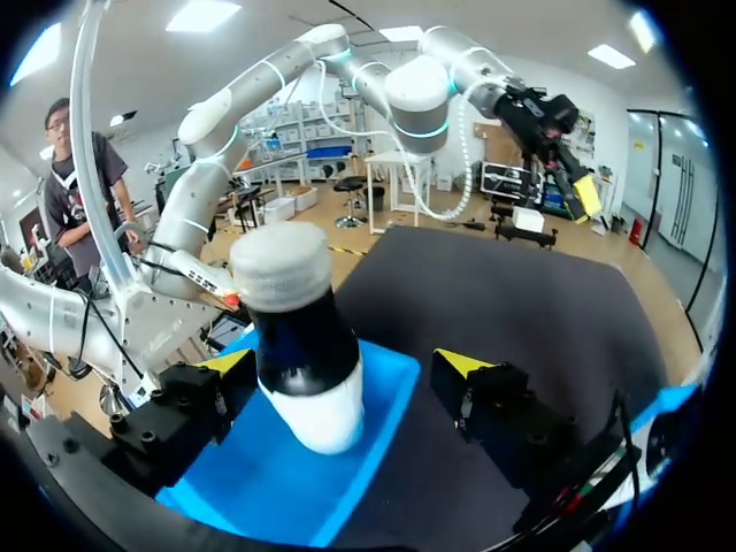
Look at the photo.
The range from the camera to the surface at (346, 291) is 39.5 cm.
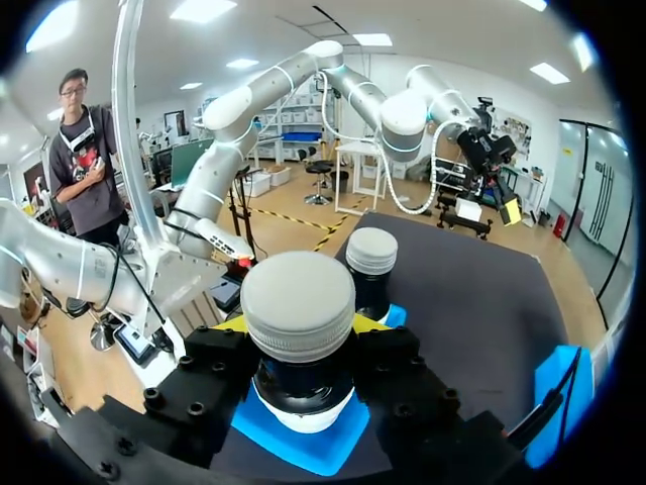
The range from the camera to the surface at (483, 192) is 272.3 cm.
